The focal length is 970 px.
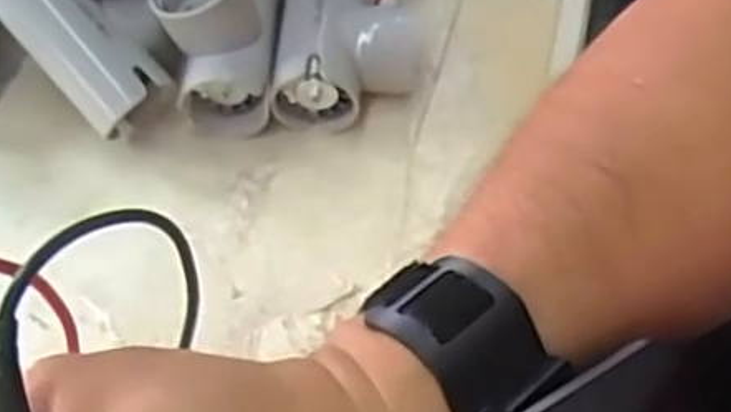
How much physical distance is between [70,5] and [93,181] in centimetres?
6.7

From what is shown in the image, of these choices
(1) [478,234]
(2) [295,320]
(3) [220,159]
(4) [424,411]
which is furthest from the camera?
(3) [220,159]

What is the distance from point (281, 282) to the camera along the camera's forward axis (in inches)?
13.67

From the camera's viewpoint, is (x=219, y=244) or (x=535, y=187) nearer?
(x=535, y=187)

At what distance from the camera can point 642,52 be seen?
1.040 ft

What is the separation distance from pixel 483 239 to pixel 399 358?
48 mm

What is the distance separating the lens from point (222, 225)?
362mm

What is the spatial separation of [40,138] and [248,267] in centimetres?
10.5

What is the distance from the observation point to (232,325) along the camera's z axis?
338mm

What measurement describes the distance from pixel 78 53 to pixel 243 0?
0.064 meters

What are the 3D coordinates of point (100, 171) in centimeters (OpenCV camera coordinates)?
(-10.2, -1.4, 37.6)

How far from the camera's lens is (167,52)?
0.384 meters

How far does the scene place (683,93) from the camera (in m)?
0.301

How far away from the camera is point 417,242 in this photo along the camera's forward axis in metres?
0.358

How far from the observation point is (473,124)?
1.283 feet

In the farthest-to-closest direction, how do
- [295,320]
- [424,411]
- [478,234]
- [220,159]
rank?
[220,159] > [295,320] > [478,234] > [424,411]

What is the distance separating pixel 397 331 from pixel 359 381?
0.019m

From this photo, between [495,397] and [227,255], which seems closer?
[495,397]

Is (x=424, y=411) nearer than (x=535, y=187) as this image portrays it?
Yes

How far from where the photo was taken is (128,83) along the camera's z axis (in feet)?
1.176

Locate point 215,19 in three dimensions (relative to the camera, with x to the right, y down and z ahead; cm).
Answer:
(-5.6, -7.1, 36.4)

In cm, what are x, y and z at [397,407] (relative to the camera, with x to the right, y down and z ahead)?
(0.8, 5.1, 24.9)
